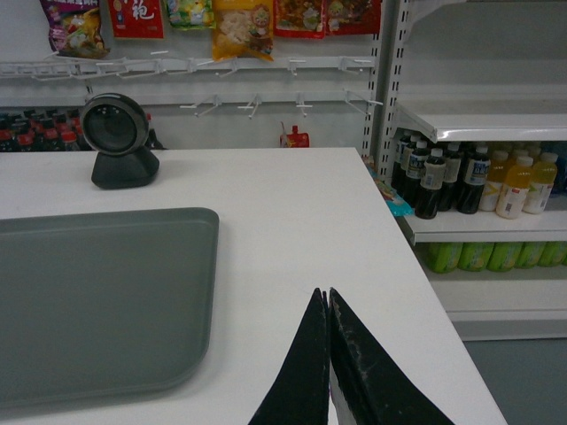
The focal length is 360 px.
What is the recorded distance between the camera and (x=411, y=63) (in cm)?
112.5

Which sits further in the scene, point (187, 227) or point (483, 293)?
point (483, 293)

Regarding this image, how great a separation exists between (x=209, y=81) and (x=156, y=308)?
95.6 cm

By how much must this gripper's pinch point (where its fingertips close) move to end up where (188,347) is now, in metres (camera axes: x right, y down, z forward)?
(-0.089, 0.081, 0.186)

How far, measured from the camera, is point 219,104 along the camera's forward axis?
1.145m

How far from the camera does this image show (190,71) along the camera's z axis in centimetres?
108.5

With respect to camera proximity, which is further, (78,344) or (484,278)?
(484,278)

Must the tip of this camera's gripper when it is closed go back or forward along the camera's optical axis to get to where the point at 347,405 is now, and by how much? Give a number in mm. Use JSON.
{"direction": "back", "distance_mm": 24}

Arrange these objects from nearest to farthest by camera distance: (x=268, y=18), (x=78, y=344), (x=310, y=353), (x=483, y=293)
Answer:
(x=310, y=353) < (x=78, y=344) < (x=268, y=18) < (x=483, y=293)

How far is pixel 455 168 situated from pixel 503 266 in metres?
0.450

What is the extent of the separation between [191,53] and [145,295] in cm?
94.2

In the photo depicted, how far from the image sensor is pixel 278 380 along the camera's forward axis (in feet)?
0.223

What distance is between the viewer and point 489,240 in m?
1.032

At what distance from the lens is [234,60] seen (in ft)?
3.505

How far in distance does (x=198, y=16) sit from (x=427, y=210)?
0.864 metres

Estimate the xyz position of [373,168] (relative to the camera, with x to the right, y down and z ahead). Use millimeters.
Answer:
(305, -182, 1262)

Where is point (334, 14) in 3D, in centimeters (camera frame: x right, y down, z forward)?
(13.5, -59.0, 101.3)

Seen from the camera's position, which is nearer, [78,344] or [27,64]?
[78,344]

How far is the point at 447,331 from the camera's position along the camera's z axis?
0.311m

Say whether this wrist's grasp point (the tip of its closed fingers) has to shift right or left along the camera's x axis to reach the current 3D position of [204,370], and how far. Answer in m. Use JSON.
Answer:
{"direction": "left", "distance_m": 0.073}

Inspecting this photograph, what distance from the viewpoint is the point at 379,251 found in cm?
41.3

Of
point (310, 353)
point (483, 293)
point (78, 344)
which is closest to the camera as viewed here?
point (310, 353)

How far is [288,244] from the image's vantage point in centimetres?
42.2

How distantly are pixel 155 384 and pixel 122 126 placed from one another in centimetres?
41.0

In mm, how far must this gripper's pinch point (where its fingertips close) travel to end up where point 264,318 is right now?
230

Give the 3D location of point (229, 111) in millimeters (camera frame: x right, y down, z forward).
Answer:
(-193, -359, 1172)

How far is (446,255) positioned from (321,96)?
685 millimetres
